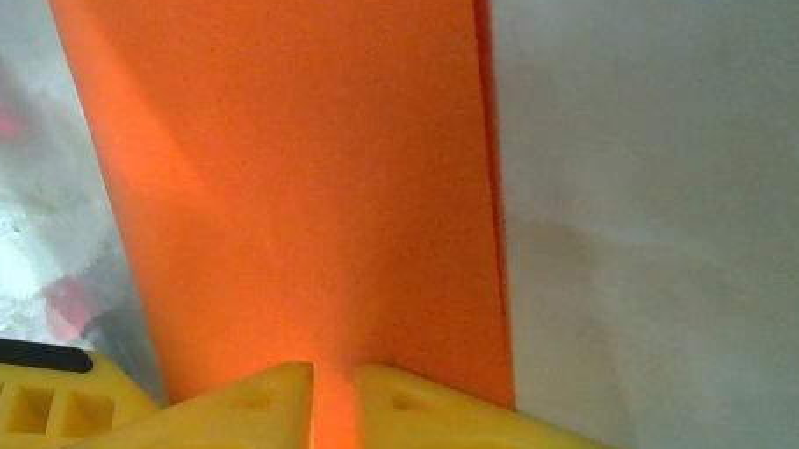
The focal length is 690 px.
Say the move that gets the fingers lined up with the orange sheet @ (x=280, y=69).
left: 7 mm / up: 44 mm

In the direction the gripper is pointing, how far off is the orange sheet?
9 mm

